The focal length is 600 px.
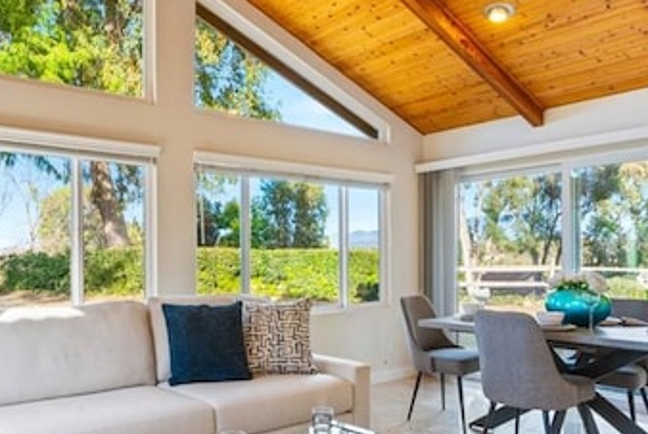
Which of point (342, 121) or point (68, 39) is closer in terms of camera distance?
point (68, 39)

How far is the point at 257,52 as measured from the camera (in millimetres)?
5042

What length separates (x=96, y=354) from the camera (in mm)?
2918

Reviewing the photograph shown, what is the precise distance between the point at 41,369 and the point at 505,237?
427 cm

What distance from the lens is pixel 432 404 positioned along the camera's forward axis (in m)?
4.79

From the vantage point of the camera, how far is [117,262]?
3940 mm

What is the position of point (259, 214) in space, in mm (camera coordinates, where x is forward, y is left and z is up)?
(4861, 542, 20)

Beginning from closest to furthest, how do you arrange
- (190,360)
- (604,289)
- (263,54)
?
(190,360) < (604,289) < (263,54)

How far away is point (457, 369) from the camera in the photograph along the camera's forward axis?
4.10m

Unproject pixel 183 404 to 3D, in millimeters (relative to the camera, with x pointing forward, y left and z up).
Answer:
(2666, 656, -867)

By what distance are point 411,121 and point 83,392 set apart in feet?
14.0

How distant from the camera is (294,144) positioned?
16.7ft

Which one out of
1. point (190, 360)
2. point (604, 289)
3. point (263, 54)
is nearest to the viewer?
point (190, 360)

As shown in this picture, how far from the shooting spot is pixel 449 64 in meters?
5.13

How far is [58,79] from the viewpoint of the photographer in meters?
3.71

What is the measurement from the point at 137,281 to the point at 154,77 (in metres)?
1.46

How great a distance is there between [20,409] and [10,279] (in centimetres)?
123

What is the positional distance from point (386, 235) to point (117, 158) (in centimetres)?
283

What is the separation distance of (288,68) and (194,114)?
1.20 meters

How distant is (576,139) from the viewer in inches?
200

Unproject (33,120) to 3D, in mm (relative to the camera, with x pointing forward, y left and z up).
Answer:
(3517, 1813, 606)

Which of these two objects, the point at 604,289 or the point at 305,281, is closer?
the point at 604,289

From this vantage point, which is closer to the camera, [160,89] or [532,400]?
[532,400]
